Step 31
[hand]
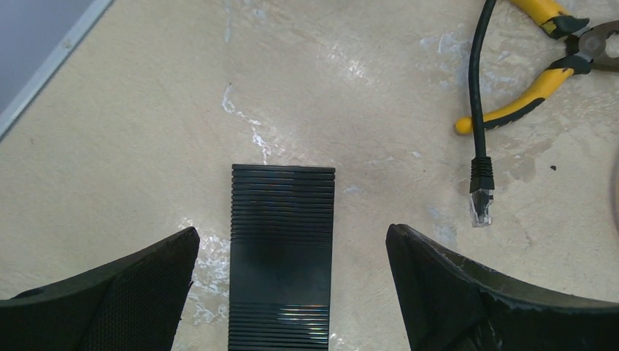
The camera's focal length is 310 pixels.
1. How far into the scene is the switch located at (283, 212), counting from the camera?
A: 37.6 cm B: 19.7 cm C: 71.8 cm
B
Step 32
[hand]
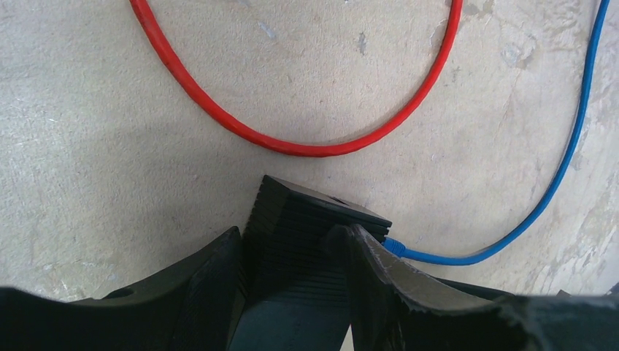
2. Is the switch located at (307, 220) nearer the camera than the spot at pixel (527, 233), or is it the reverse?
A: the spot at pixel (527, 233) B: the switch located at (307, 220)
B
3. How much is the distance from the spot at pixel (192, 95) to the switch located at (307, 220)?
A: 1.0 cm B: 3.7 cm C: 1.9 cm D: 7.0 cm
D
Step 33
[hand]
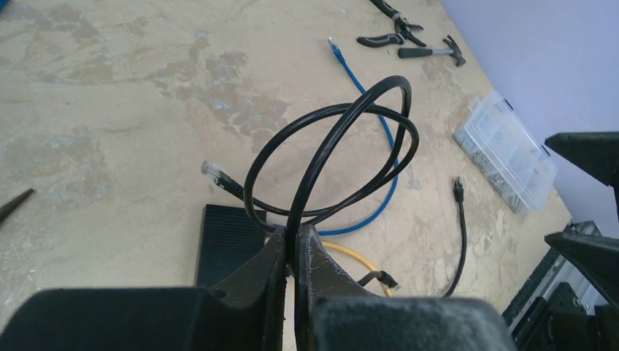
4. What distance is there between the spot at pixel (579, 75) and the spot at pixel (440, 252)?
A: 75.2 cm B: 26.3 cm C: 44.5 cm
C
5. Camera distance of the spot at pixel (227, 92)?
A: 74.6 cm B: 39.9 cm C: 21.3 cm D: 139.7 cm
B
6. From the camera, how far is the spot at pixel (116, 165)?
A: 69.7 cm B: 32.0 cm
B
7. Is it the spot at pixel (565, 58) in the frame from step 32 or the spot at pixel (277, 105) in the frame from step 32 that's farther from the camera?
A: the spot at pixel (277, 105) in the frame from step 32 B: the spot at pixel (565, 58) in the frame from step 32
B
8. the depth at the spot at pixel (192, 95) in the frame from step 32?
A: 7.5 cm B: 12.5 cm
B
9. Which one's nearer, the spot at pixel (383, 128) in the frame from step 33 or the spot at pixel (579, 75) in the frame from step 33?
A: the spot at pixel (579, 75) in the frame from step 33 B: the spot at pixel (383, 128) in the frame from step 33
B
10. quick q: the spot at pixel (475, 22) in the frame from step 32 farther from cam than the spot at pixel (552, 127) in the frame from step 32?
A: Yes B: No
B
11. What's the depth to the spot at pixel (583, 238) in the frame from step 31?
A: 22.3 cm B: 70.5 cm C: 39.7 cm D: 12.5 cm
A
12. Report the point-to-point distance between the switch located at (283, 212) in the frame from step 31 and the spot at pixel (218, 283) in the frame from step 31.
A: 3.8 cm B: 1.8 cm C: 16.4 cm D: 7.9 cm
D
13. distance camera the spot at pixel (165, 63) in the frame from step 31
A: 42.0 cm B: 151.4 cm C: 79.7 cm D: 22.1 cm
D
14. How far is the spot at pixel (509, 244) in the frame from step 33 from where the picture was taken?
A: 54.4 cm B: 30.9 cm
A
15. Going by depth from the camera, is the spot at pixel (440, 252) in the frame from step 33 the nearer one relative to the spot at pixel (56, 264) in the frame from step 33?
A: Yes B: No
B
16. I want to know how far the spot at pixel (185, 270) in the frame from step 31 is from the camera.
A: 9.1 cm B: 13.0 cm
B
